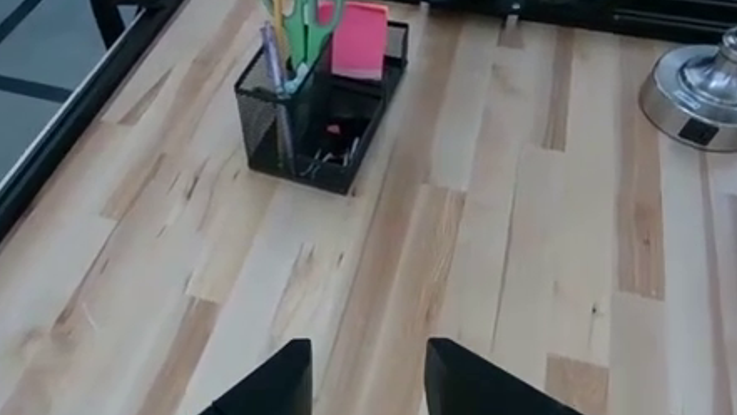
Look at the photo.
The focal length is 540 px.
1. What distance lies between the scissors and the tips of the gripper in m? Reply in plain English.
From the fingertips, the distance to the scissors comes to 0.438 m.
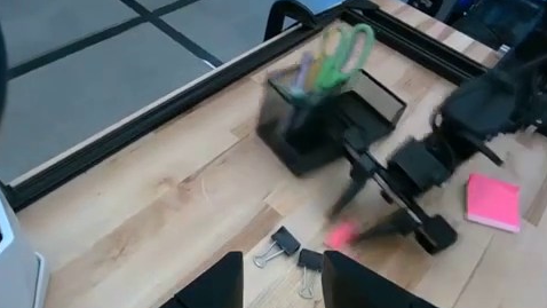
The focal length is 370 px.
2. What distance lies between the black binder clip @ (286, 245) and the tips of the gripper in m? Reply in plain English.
From the fingertips, the distance to the black binder clip @ (286, 245) comes to 0.345 m.
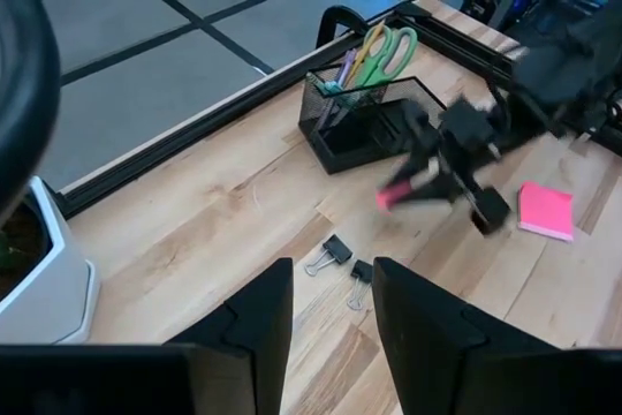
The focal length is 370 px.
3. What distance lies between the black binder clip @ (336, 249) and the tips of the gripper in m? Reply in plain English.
From the fingertips, the distance to the black binder clip @ (336, 249) comes to 0.348 m.
